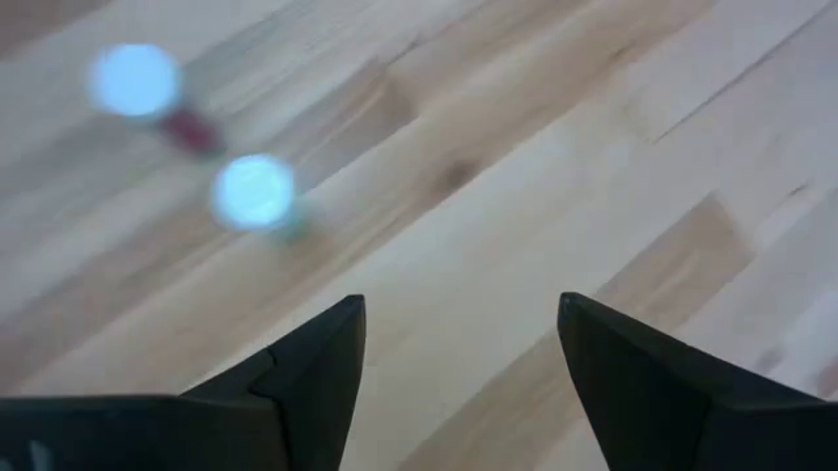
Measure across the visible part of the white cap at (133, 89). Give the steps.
True size ≈ 2.6 cm
Endpoints: (132, 116), (137, 44)
Size in the image = √((137 − 132)² + (116 − 44)²) = 72 px
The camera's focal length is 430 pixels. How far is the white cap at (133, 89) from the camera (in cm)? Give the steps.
Distance = focal length × true size / size in the image = 430 × 2.6 / 72 = 15.5 cm
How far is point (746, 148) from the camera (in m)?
0.253
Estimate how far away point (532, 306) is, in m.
0.221
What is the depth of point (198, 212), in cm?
20.2
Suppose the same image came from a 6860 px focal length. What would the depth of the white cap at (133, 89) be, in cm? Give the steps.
Distance = focal length × true size / size in the image = 6860 × 2.6 / 72 = 247.7 cm
